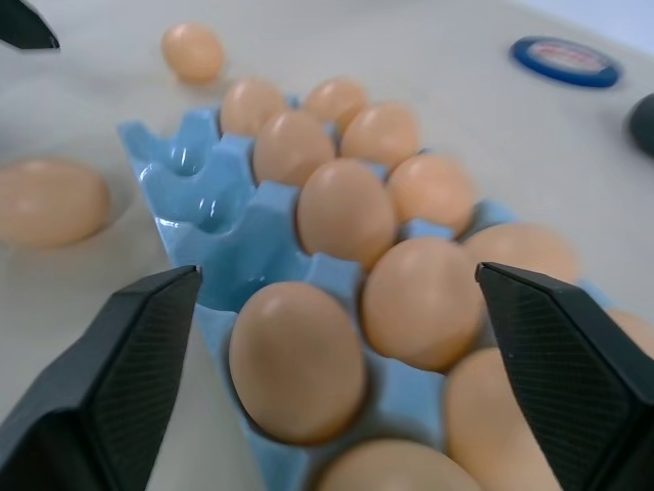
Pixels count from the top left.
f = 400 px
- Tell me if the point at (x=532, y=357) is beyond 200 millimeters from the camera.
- nope
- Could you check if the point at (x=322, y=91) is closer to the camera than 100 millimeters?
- nope
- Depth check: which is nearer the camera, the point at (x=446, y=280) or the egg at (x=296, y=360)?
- the egg at (x=296, y=360)
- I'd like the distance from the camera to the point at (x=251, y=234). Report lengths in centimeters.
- about 16.7 centimeters
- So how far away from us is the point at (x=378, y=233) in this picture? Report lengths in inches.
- about 6.2 inches
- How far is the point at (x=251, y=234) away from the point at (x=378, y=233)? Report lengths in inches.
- about 2.0 inches
